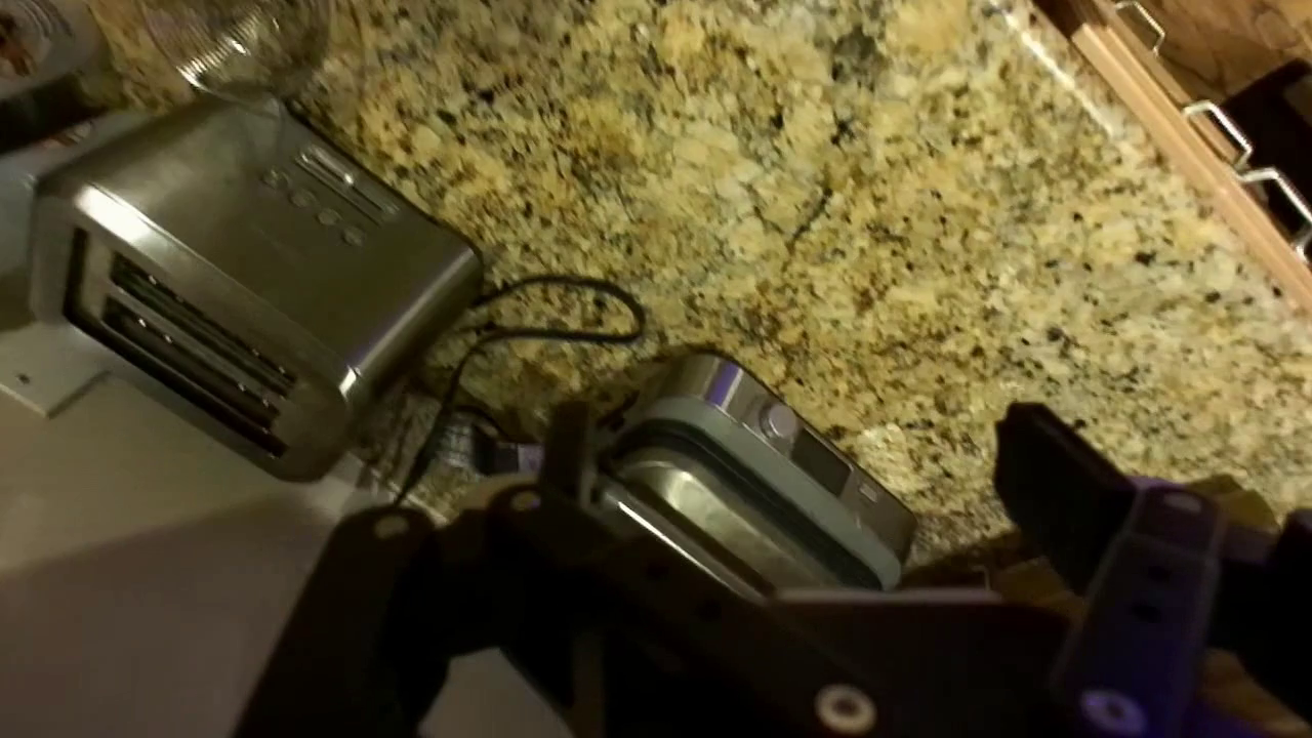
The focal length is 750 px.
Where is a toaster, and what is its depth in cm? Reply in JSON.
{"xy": [257, 283], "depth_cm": 51.7}
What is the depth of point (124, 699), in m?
0.550
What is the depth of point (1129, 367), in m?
0.572
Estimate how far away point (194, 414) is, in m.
0.601
